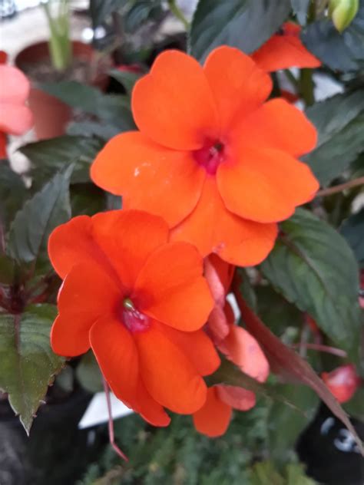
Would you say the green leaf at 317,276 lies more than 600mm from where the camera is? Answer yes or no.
no
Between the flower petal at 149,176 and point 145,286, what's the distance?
34mm
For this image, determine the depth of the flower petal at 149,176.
224mm
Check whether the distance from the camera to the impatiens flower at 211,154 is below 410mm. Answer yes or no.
yes
